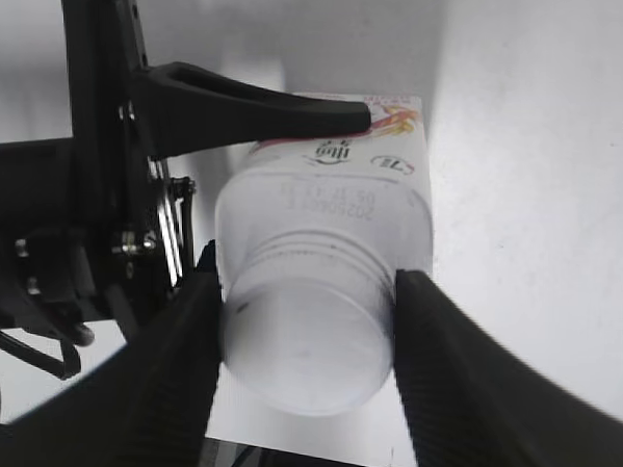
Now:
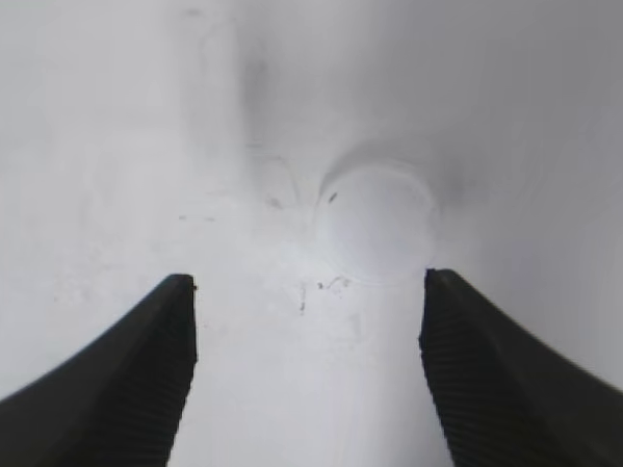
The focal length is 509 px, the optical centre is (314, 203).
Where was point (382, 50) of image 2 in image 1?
out of view
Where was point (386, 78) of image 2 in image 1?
out of view
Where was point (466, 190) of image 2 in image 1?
out of view
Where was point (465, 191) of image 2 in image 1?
out of view
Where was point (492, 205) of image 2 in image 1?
out of view
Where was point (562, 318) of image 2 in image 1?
out of view
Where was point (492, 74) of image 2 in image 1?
out of view
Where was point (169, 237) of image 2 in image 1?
out of view
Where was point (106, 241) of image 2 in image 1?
out of view
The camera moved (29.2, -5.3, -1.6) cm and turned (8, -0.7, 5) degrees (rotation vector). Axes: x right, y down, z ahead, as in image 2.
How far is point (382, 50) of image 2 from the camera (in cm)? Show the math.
Match in image 1: out of view, so can't triangulate
Depth by eye ≈ 14.2 cm
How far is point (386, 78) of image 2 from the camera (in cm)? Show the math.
Match in image 1: out of view, so can't triangulate
Depth by eye ≈ 14.4 cm
